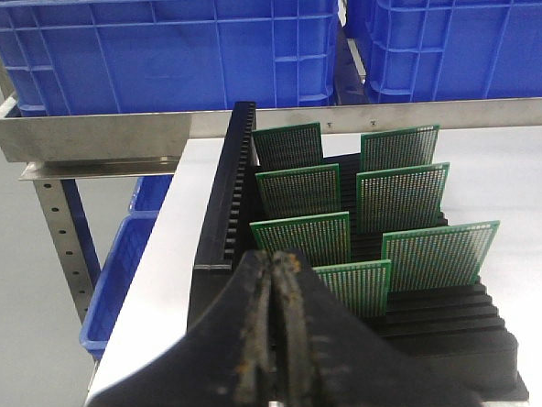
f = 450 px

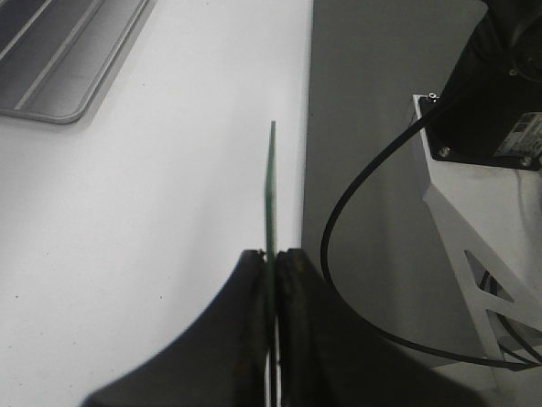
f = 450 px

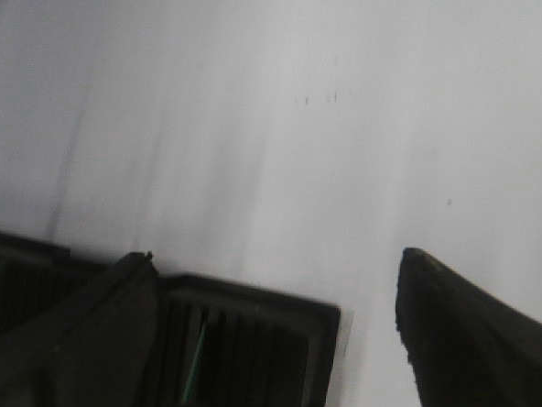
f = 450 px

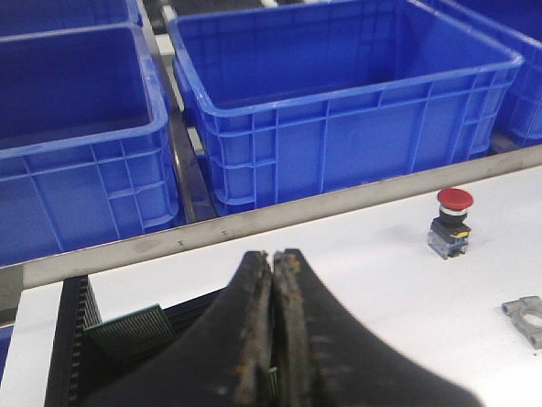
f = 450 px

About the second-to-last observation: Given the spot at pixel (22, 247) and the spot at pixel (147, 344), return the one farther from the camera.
the spot at pixel (22, 247)
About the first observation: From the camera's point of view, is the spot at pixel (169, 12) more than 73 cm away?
no
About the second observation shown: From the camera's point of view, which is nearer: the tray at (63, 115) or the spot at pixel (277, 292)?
the spot at pixel (277, 292)
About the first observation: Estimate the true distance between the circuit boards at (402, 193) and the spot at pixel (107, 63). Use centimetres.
about 39.5 cm
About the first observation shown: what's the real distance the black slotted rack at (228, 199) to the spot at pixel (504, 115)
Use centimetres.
about 45.0 cm
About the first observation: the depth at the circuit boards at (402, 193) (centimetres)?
about 32.1 cm
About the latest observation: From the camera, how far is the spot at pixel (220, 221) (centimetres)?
about 57.4 cm
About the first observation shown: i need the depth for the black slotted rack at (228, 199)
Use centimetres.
about 28.3 cm
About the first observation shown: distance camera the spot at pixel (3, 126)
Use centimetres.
about 57.9 cm
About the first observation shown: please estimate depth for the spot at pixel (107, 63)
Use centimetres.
about 53.5 cm
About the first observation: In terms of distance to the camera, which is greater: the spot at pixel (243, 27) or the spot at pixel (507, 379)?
the spot at pixel (243, 27)
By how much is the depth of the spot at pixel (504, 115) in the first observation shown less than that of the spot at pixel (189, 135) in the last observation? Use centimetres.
16.0 cm
